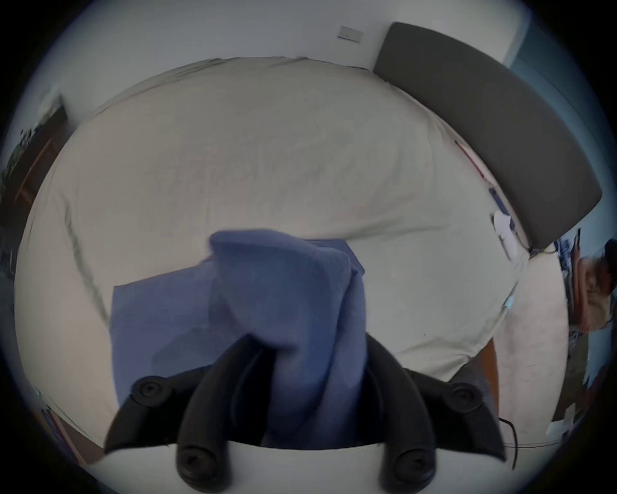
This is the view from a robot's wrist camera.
> From this vantage point, how far off is point <246, 220>? Reply in plain English.
About 19.3 cm.
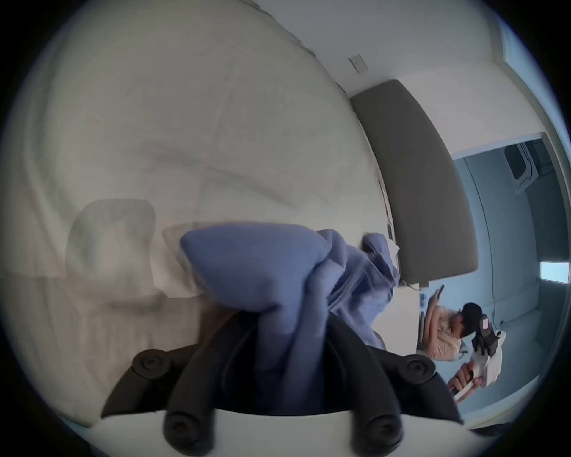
> From this vantage point, how far off is point <310, 198>? Reply in plain English.
About 20.2 cm.
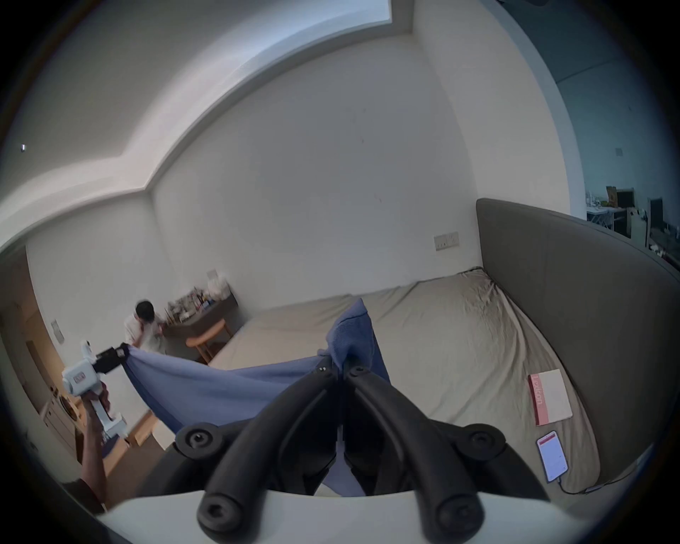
> From this vantage point, how far off is point <507, 196>? Reply in plain English.
About 73.7 cm.
